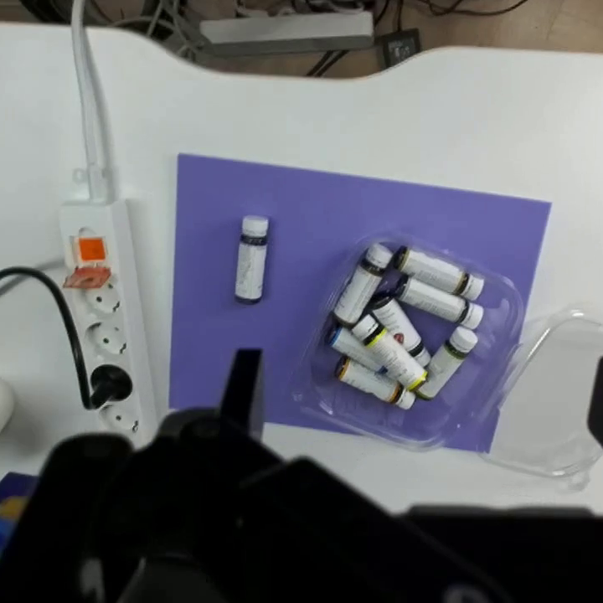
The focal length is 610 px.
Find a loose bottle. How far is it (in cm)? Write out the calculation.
Location: (250, 260)
Opposite edges: (247, 302), (256, 216)
Apparent size = √((256 - 247)² + (302 - 216)²) = 86 px
Physical size ≈ 7.8 cm
Distance = focal length × physical size / apparent size = 610 × 7.8 / 86 = 55.3 cm
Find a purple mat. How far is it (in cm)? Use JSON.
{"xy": [213, 335], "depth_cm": 59.2}
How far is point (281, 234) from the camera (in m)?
0.55
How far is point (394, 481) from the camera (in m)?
0.64
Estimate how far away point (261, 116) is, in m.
0.52
